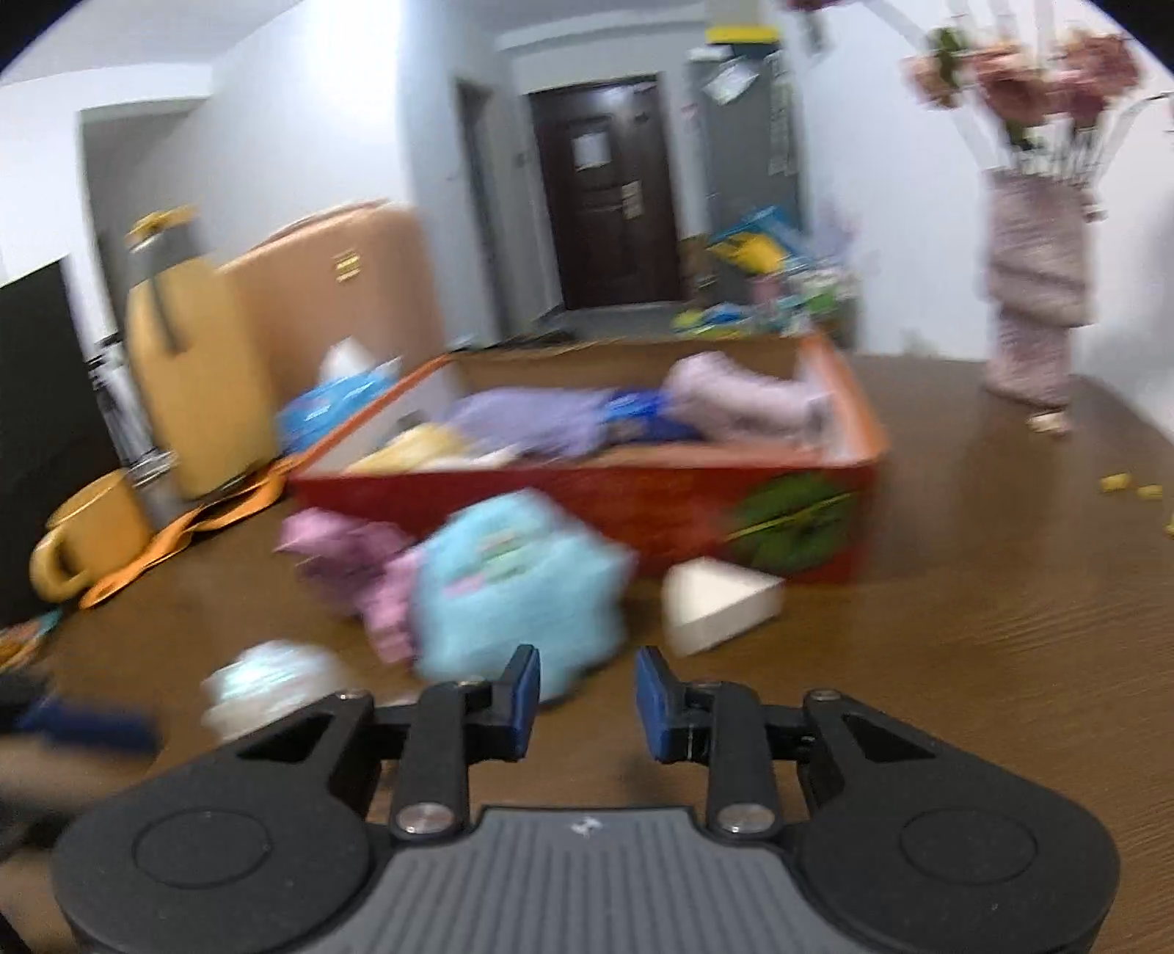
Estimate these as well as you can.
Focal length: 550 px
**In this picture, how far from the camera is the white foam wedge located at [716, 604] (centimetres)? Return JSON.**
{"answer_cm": 22.9}

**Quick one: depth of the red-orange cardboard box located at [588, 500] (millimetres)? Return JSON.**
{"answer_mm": 254}

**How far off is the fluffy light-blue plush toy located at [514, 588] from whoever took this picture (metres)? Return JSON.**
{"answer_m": 0.216}

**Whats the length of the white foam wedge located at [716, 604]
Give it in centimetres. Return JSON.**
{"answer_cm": 5.8}

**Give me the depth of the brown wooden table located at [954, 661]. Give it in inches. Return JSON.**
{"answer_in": 7.8}

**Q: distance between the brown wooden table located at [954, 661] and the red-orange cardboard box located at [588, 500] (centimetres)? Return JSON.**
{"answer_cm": 18.7}

